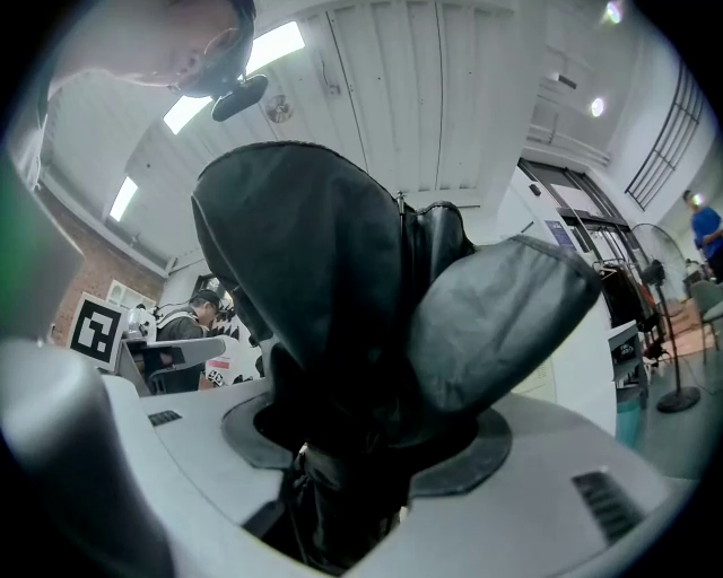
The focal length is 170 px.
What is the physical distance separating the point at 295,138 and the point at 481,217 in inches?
81.67

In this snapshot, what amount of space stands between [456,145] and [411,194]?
721mm

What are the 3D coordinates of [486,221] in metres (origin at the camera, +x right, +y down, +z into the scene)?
(1.342, -0.713, 1.568)

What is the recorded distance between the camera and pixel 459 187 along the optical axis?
1.69 m

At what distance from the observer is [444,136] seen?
1.18 m

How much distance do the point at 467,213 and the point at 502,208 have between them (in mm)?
520

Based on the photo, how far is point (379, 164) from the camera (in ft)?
4.93

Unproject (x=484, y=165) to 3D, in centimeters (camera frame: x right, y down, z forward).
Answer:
(127.7, -129.2, 135.8)

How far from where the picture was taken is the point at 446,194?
171.4cm

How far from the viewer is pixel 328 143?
1.30 meters

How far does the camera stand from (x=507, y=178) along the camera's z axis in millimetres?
1230

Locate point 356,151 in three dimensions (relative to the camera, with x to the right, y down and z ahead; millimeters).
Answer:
(-72, -1293, 1381)

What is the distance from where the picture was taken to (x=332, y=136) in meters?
1.23

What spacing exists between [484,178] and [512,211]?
55.5cm

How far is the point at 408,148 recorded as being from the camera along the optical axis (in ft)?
4.39

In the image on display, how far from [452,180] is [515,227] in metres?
0.89

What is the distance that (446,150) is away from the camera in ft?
4.31
